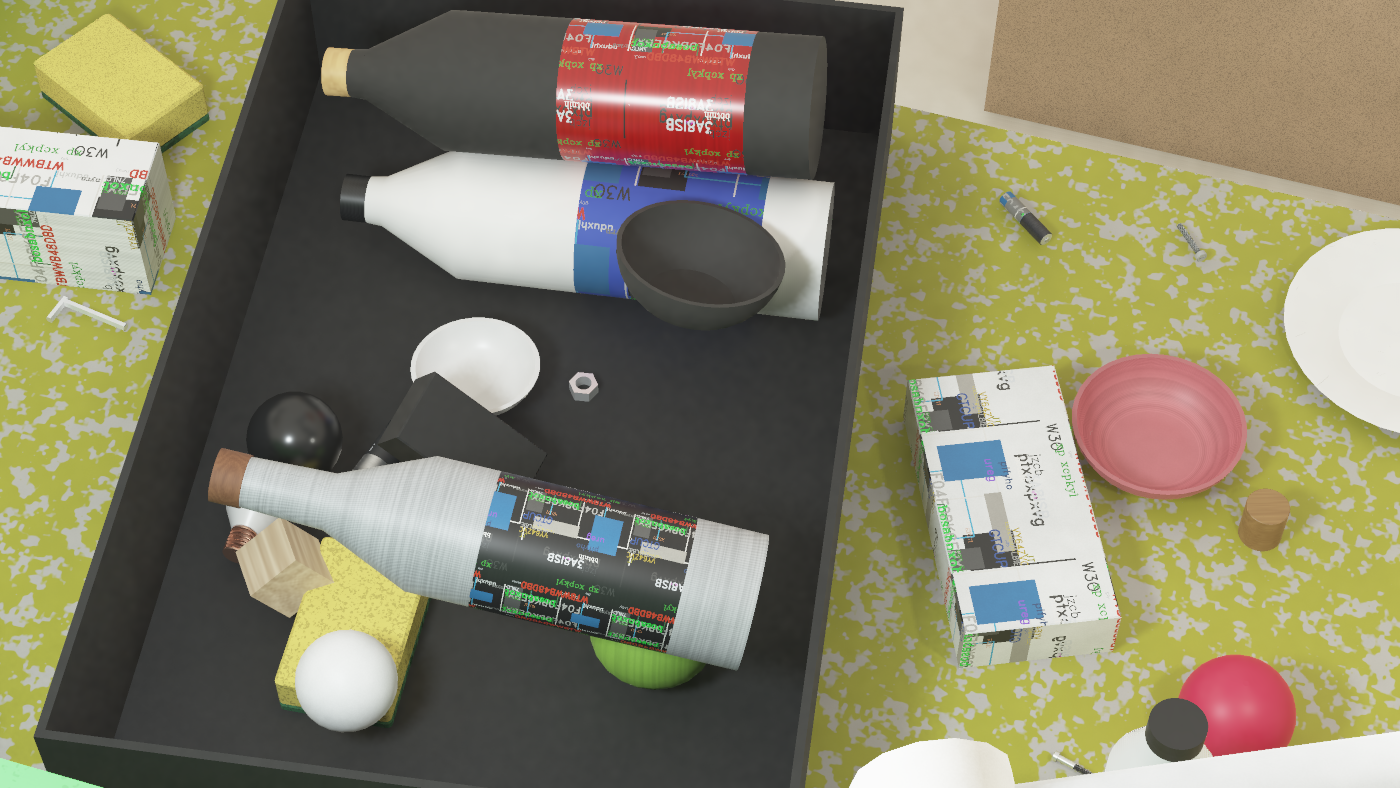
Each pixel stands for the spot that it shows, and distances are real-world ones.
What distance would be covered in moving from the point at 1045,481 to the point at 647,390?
0.260 meters

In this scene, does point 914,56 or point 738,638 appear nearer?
point 738,638

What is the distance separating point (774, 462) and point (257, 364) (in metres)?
0.334

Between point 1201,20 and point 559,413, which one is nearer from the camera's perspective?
point 559,413

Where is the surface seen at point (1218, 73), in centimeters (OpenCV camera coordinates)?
(52.7, -32.6, 272.1)

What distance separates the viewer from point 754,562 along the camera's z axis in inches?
56.45

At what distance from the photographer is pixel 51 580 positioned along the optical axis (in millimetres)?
1600

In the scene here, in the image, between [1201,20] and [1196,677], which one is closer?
[1196,677]

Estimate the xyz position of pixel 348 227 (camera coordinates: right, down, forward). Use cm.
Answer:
(-23.1, -11.0, 176.4)

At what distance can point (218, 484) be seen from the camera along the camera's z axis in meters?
1.445

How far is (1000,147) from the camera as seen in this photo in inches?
71.47

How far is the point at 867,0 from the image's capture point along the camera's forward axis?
2.968 metres

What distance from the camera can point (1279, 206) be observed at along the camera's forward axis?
1786mm

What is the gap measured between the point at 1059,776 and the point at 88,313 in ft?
2.238

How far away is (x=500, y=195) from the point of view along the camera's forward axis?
1.670 metres

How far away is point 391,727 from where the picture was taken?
5.049ft

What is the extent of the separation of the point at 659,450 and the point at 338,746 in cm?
27.7
